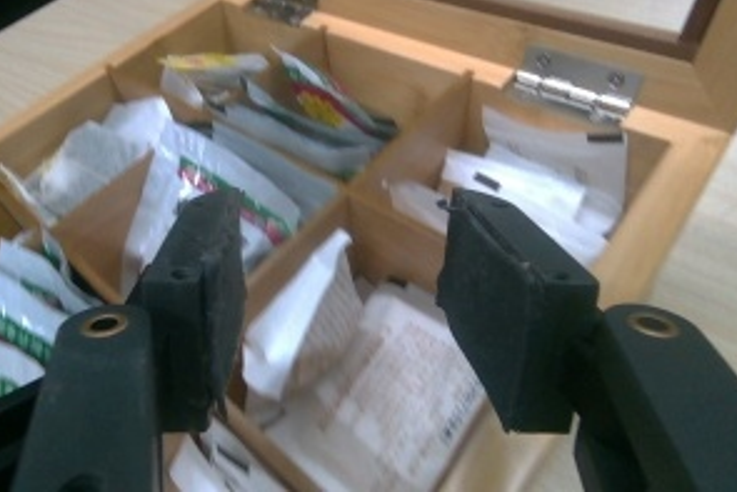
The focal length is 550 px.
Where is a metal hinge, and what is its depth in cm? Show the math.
Pixel: (565, 81)
Edge pixels: (523, 67), (632, 103)
Size in the image = √((632 − 523)² + (103 − 67)²) = 115 px
Actual size ≈ 3.6 cm
Distance = focal length × actual size ÷ size in the image = 550 × 3.6 ÷ 115 = 17.2 cm
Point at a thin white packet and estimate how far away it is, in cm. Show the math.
Pixel: (303, 328)
Edge pixels: (251, 389), (351, 277)
Size in the image = √((351 − 251)² + (389 − 277)²) = 150 px
Actual size ≈ 4.0 cm
Distance = focal length × actual size ÷ size in the image = 550 × 4.0 ÷ 150 = 14.7 cm
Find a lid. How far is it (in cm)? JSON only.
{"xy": [495, 3], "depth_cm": 19.5}
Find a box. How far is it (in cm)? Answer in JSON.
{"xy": [428, 46], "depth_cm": 21.2}
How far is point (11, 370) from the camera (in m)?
0.146
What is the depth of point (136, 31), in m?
0.422
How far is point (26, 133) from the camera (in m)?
0.226
